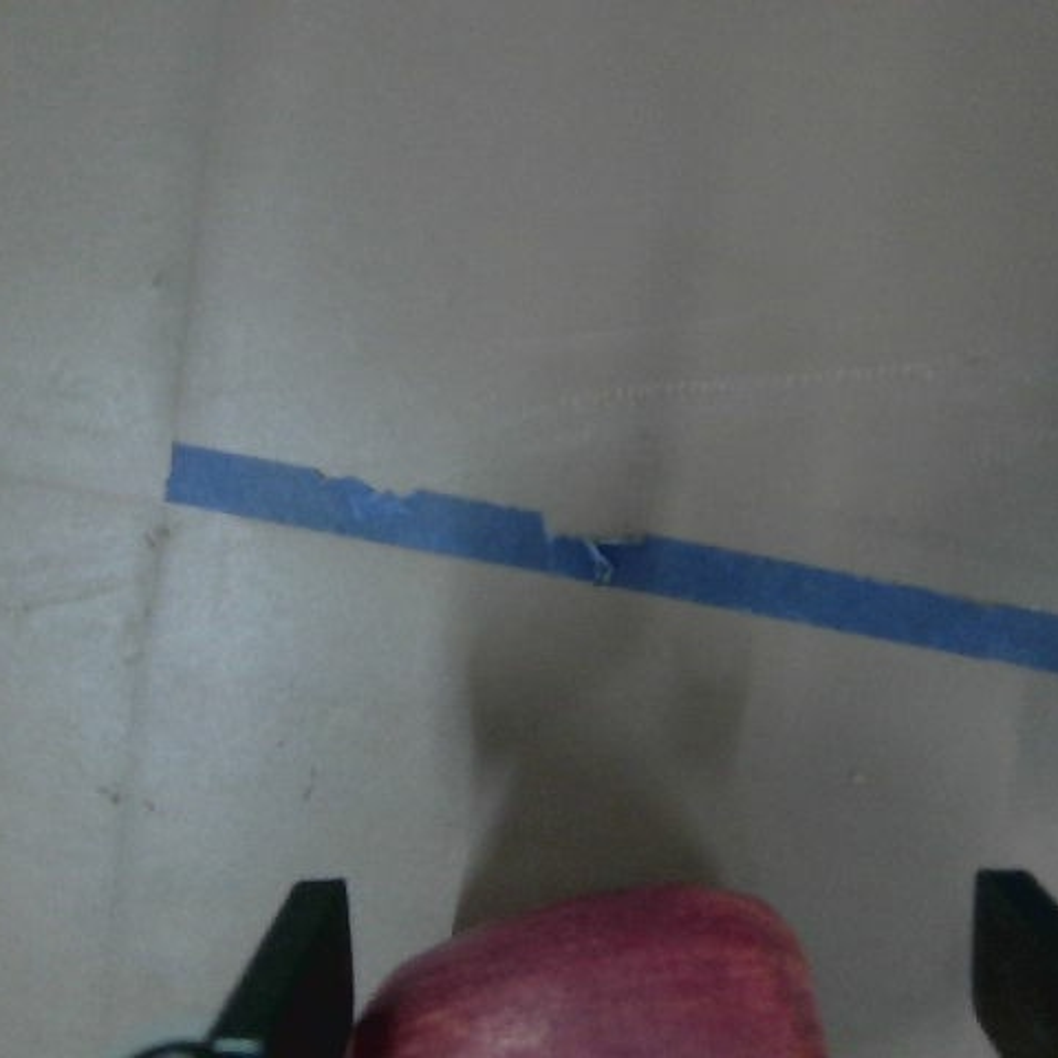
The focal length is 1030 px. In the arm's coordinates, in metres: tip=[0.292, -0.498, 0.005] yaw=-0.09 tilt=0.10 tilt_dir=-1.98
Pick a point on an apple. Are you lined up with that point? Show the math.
Apple: pixel (660, 970)
Spot straight below the gripper: (655, 897)
Offset right in the image ≈ 0.000 m
Offset up in the image ≈ 0.002 m
Image right, in the arm's axes = (cos(yaw), sin(yaw)) = (cos(-0.09), sin(-0.09)) = (0.996, -0.090)
Image up, in the arm's axes = (-sin(yaw), cos(yaw)) = (0.090, 0.996)
Move = offset right * image right + offset up * image up = 0.000 * (0.996, -0.090) + 0.002 * (0.090, 0.996) = (0.000, 0.002) m
Target = tip + move = (0.292, -0.498) + (0.000, 0.002) = (0.292, -0.496) m
Distance to move = sqrt(0.000^2 + 0.002^2) = 0.002 m
Lined up (within 0.02 m)? 0.002 < 0.02, so yes
